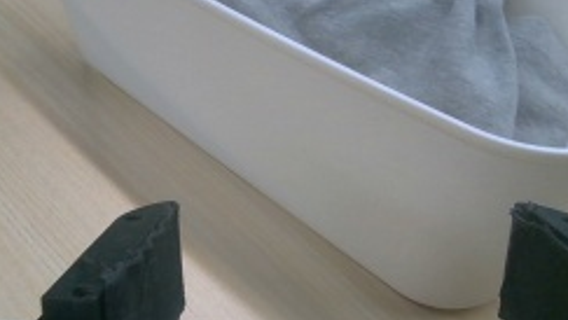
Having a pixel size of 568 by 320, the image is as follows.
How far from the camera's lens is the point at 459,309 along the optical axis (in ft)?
0.64

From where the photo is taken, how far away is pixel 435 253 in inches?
6.53

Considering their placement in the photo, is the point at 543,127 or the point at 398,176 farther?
the point at 543,127

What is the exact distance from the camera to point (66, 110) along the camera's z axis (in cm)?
26.5

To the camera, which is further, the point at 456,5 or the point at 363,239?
the point at 456,5

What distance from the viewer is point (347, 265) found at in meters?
0.21

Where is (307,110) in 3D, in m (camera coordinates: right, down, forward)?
(0.008, -0.015, 0.163)

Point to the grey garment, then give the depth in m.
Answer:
(386, 8), 0.262 m

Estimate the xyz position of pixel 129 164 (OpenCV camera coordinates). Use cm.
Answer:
(-7.2, 0.3, 24.0)

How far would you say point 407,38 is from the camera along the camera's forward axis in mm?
261

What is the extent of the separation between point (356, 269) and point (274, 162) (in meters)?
0.06

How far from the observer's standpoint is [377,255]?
0.19m

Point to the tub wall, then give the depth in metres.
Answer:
(328, 164), 0.174 metres

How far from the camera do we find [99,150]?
0.25m

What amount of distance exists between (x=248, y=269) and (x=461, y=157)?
10.5 centimetres

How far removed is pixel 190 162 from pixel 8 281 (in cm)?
9.2

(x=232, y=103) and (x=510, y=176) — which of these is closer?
(x=510, y=176)

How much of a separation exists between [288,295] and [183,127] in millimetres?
98

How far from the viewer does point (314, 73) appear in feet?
0.49
